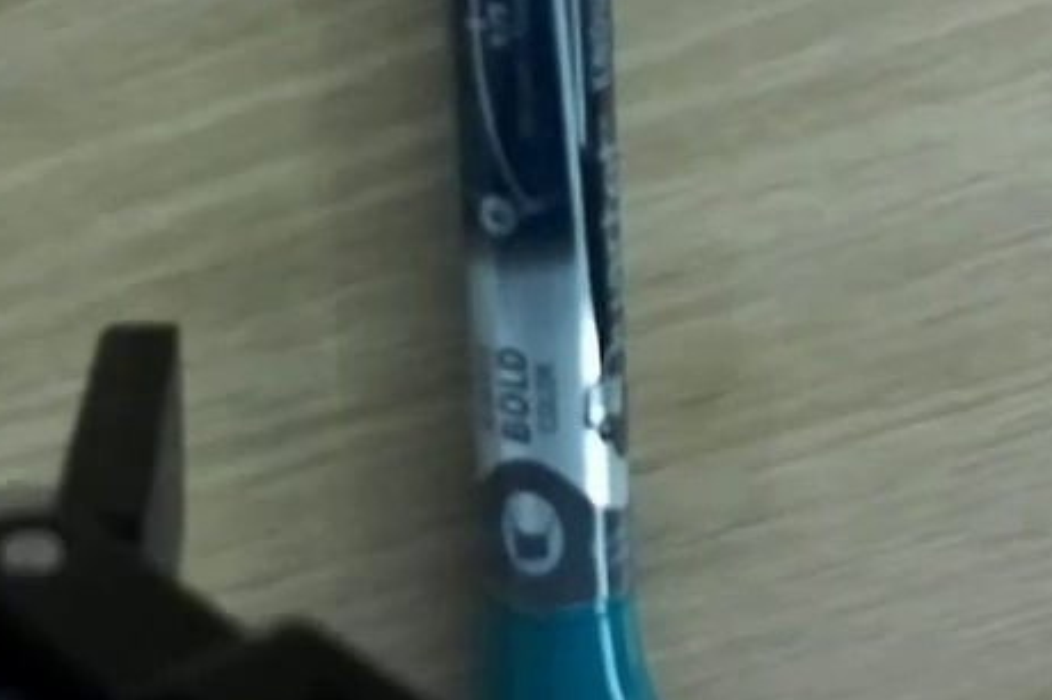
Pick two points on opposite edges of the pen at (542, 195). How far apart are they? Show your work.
True span ≈ 1.5 cm
Edge pixels: (461, 201), (616, 191)
Span in pixels = √((616 - 461)² + (201 - 191)²) = 155 px
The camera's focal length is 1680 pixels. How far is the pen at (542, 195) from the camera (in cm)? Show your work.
Distance from the camera = focal length × true span / span in pixels = 1680 × 1.5 / 155 = 16.3 cm
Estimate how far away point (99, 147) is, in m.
0.170
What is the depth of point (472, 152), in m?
0.165
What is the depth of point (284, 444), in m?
0.182
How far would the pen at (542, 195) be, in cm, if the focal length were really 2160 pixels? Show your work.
Distance from the camera = focal length × true span / span in pixels = 2160 × 1.5 / 155 = 20.9 cm
